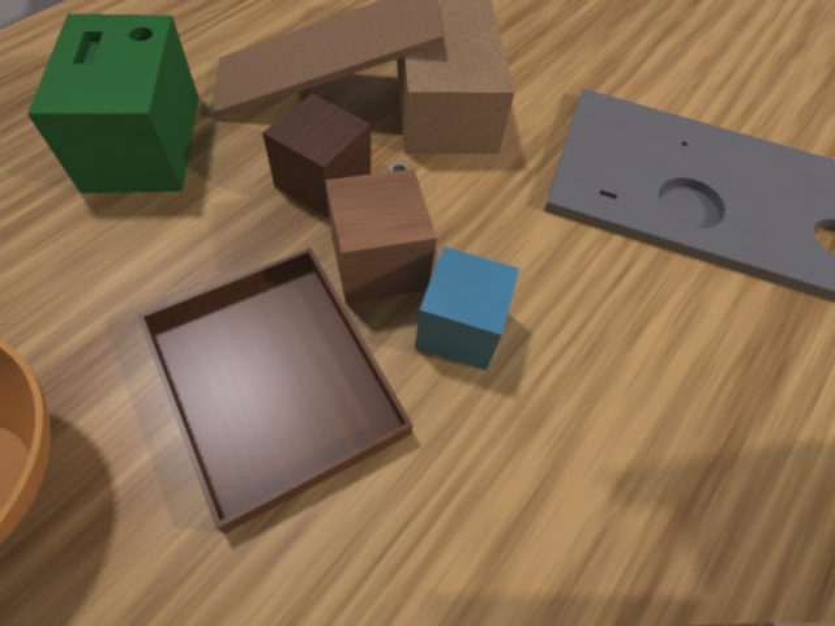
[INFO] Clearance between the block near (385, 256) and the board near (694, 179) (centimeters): 9.0
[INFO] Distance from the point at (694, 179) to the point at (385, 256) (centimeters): 23.1
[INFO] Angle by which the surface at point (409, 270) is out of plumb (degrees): 0
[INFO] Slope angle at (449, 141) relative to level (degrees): 90
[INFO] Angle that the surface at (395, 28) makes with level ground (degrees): 21
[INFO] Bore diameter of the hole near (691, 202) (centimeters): 4.4
